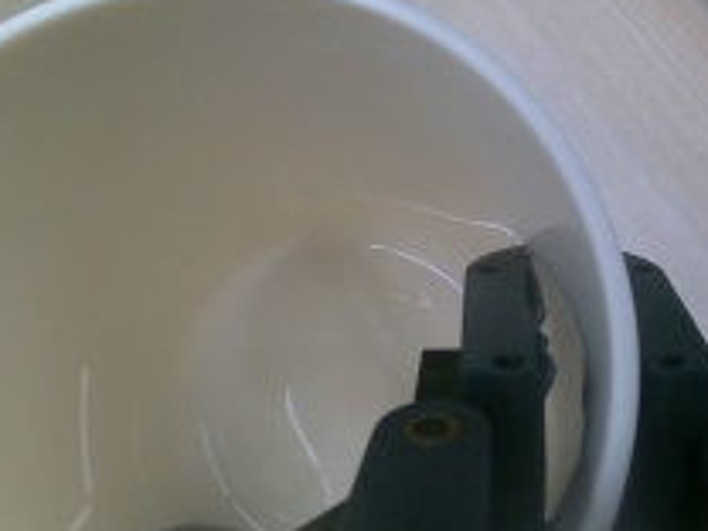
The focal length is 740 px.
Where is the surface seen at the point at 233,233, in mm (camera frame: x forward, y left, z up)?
(165, 25, 7)

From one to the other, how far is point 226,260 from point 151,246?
0.020 m

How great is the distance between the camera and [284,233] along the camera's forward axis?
17.0 centimetres

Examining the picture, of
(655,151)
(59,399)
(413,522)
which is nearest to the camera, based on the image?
(413,522)

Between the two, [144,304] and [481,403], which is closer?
[481,403]

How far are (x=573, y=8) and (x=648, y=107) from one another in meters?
0.035

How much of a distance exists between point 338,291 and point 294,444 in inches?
1.36

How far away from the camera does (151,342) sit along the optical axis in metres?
0.167

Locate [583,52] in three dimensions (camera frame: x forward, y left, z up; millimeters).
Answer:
(180, -58, 54)

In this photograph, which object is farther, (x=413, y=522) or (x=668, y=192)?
(x=668, y=192)

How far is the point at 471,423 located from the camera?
71mm

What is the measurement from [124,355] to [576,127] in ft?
0.370

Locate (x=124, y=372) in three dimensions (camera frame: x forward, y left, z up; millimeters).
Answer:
(161, 45, -22)

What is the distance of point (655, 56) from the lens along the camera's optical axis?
0.175 metres

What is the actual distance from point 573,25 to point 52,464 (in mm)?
151

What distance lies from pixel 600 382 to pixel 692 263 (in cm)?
9.2

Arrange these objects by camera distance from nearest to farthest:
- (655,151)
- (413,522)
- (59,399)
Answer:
(413,522)
(59,399)
(655,151)

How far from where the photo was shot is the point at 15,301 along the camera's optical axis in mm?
131

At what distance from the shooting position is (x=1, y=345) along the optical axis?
130 mm

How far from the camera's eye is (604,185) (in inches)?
6.56

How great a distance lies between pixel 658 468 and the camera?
0.074m

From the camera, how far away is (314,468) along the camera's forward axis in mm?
157
